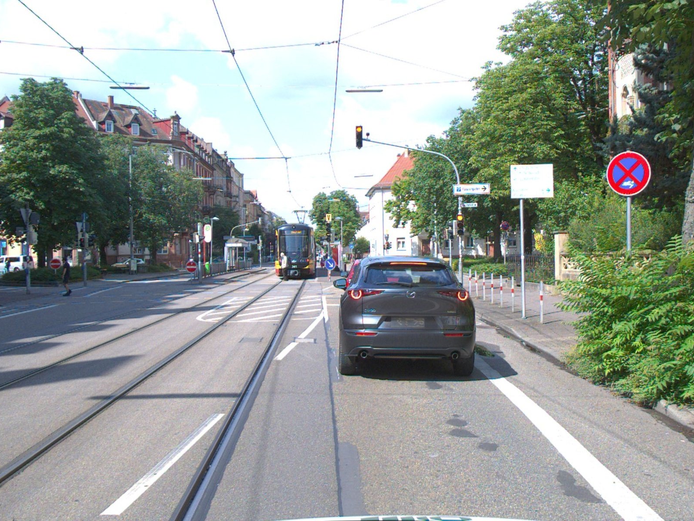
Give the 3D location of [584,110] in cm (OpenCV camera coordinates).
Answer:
(1215, -732, 3527)

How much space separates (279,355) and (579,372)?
4462 mm

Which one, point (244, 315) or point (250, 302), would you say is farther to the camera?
point (250, 302)

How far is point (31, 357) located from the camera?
11.6 m

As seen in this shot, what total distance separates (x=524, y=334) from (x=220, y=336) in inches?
240

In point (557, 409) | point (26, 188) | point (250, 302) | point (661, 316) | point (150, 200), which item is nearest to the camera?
point (557, 409)

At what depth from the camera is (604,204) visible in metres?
23.6

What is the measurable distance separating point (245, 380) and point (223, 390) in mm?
741

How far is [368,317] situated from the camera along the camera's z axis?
8655 mm

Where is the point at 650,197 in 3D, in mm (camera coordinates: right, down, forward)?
(7021, -1381, 15888)

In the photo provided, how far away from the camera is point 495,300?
22.3 meters

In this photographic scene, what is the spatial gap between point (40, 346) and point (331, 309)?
9.11m

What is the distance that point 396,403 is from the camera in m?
8.16

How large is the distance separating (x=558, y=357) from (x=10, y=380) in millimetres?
7866

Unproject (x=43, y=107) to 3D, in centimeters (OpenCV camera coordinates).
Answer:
(-2051, -990, 4835)

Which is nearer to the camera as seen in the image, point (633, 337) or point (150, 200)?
point (633, 337)

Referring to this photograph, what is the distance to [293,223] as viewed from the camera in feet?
156

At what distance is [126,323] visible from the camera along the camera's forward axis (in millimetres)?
16956

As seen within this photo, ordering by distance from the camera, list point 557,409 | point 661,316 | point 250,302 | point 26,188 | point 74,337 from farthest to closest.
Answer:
point 26,188, point 250,302, point 74,337, point 661,316, point 557,409

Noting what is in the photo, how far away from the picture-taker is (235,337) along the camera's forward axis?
43.6ft

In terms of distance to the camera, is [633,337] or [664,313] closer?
[664,313]

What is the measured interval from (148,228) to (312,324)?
56.1m

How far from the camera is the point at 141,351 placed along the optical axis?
1163 cm
